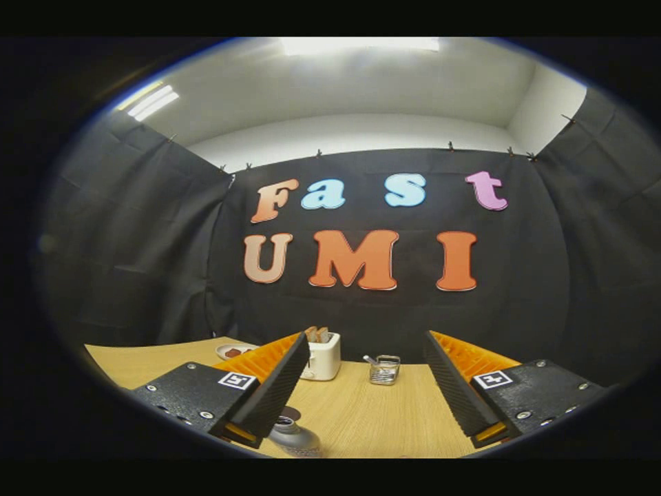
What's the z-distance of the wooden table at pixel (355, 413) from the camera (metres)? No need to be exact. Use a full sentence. In camera coordinates, the wooden table at pixel (355, 413) has a depth of 0.40m.
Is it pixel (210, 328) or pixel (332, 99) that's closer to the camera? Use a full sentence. Checking pixel (210, 328) against pixel (332, 99), the one with less depth is pixel (210, 328).
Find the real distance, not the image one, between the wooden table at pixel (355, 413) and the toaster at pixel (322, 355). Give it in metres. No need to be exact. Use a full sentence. Taking depth into account, the wooden table at pixel (355, 413) and the toaster at pixel (322, 355) are 0.22m apart.
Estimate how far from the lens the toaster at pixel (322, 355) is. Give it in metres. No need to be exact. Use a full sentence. Relative to the camera, the toaster at pixel (322, 355) sits at a depth of 0.57m.
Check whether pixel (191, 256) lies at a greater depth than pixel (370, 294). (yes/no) yes
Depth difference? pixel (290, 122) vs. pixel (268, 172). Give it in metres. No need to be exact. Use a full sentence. Relative to pixel (268, 172), pixel (290, 122) is further back by 0.65m.
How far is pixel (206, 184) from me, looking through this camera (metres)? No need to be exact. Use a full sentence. Judging by eye, pixel (206, 184) is 1.17m from the camera.
